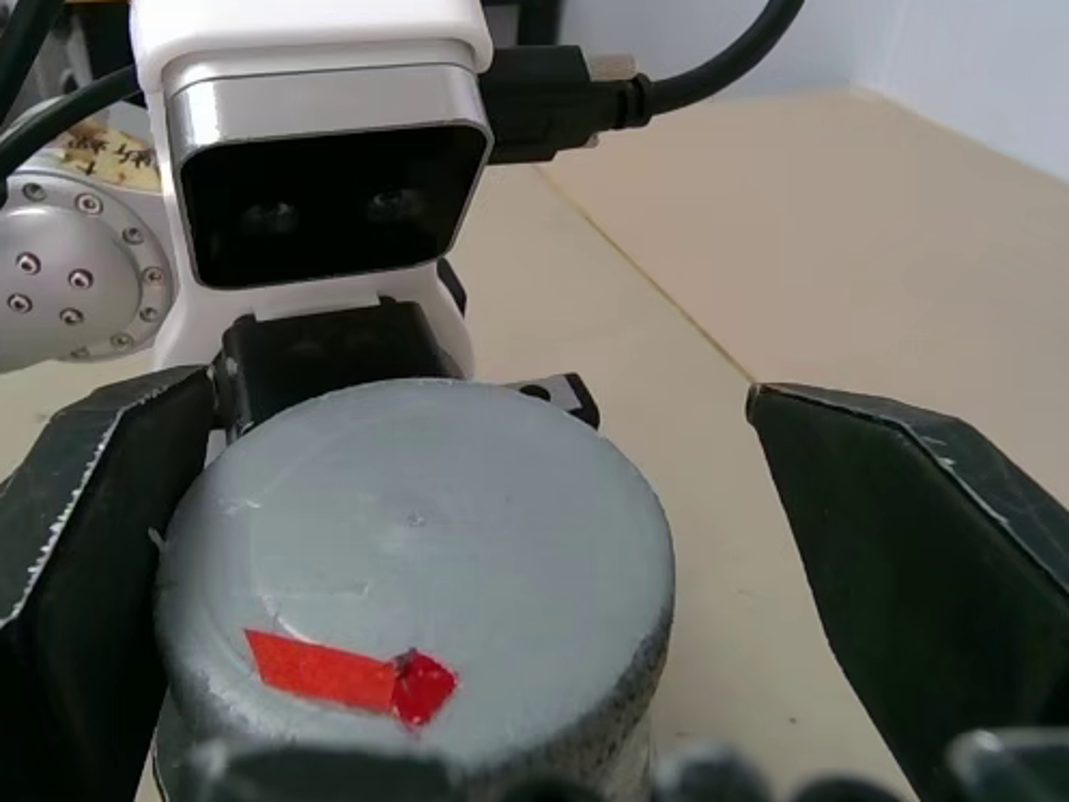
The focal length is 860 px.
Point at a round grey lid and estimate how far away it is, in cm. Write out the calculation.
Location: (452, 523)
Edge pixels: (167, 541), (672, 597)
Size in the image = √((672 − 167)² + (597 − 541)²) = 508 px
Actual size ≈ 4.6 cm
Depth = focal length × actual size / size in the image = 860 × 4.6 / 508 = 7.8 cm
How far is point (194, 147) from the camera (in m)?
0.103
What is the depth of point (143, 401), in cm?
7.9
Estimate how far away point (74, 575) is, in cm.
6.1
